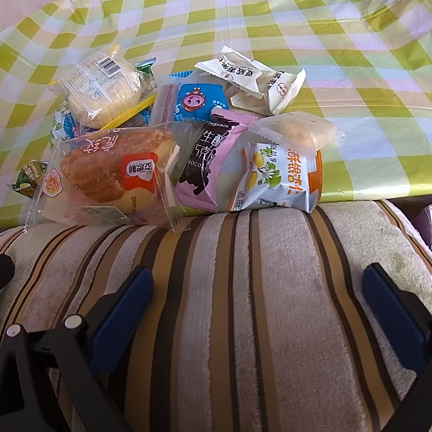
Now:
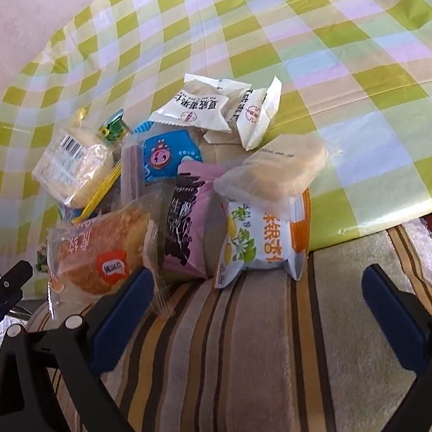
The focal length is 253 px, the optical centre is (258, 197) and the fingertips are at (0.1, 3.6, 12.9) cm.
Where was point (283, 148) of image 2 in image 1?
[305, 116]
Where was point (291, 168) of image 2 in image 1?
[314, 127]
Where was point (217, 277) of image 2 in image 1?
[234, 202]
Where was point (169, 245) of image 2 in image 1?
[187, 173]
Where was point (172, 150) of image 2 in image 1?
[207, 98]
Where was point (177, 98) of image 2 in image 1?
[219, 59]
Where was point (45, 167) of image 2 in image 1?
[74, 77]
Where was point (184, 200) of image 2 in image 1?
[217, 133]
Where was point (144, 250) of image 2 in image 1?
[166, 169]
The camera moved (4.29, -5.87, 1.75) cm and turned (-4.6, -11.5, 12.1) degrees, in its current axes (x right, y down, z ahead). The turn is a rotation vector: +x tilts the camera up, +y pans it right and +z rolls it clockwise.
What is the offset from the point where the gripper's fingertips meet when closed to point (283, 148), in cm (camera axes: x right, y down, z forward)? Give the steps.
Match in image 1: (305, 116)
Lens distortion: small
Corrected for the turn = (305, 116) rotated by (4.6, 11.5, -12.1) degrees = (340, 73)
Disparity in y = 73 - 148 = -75 px
Pixels from centre = 73 - 197 = -124 px
Depth = (focal length × move down - pixels from centre × move ahead) / disparity = (253 × (-5.87) - (-124) × 1.75) / (-75) = (-1485.11 - (-217)) / (-75) = -1268.11 / (-75) = 16.9 cm
Right of the camera = (x - centre x) × depth / focal length = (283 - 258) × 16.9 / 253 = 1.7 cm
Down from the camera = (y - centre y) × depth / focal length = (148 - 197) × 16.9 / 253 = -3.3 cm
Offset = (right, down, depth) - fingertips = (1.7, -3.3, 16.9) - (0.1, 3.6, 12.9) = (1.6, -6.9, 4.0) cm
Is that point where the fingertips would close? no
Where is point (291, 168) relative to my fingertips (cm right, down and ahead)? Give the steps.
Match in image 1: (314, 127)
Lens distortion: small
Corrected for the turn = (314, 127) rotated by (4.6, 11.5, -12.1) degrees = (352, 83)
Disparity in y = 83 - 168 = -85 px
Pixels from centre = 83 - 197 = -114 px
Depth = (focal length × move down - pixels from centre × move ahead) / disparity = (253 × (-5.87) - (-114) × 1.75) / (-85) = (-1485.11 - (-199.5)) / (-85) = -1285.61 / (-85) = 15.1 cm
Right of the camera = (x - centre x) × depth / focal length = (291 - 258) × 15.1 / 253 = 2.0 cm
Down from the camera = (y - centre y) × depth / focal length = (168 - 197) × 15.1 / 253 = -1.7 cm
Offset = (right, down, depth) - fingertips = (2.0, -1.7, 15.1) - (0.1, 3.6, 12.9) = (1.9, -5.3, 2.2) cm
Is that point where the fingertips would close? no
